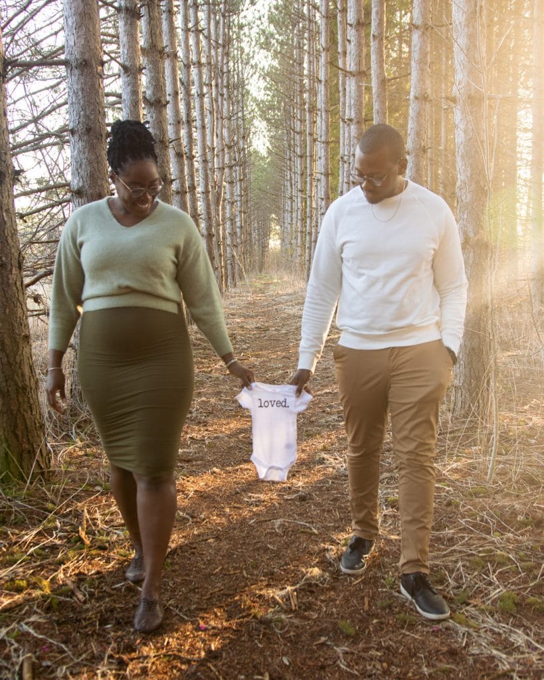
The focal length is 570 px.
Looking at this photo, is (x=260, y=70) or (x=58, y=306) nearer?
(x=58, y=306)

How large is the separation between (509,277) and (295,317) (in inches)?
192

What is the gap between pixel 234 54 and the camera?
2141 centimetres

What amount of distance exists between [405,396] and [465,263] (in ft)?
8.95

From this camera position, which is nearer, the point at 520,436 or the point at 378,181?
the point at 378,181

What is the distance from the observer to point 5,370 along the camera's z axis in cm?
354

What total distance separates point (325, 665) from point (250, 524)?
1.35 metres

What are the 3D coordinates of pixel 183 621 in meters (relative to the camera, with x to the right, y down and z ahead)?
(-0.40, 1.28, 2.59)

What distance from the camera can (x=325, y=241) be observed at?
2949mm

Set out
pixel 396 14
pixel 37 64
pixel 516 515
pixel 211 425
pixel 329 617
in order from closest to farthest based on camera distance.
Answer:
1. pixel 329 617
2. pixel 516 515
3. pixel 37 64
4. pixel 211 425
5. pixel 396 14

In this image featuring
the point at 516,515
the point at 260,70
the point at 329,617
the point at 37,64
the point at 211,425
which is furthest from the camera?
the point at 260,70

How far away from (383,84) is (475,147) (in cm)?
453

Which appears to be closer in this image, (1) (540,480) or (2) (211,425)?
(1) (540,480)

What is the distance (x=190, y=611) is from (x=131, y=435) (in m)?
0.88

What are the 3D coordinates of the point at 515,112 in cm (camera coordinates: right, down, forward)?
(508, -474, 1195)

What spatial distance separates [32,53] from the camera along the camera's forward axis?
221 inches

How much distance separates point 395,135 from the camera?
2.64m

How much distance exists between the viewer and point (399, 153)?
266 centimetres

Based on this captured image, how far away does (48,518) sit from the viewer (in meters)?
3.37

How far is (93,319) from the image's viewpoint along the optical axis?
2586 mm

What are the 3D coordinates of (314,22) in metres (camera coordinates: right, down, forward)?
(1.17, -8.73, 15.78)

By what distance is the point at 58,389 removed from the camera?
9.25ft

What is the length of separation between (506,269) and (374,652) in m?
10.8
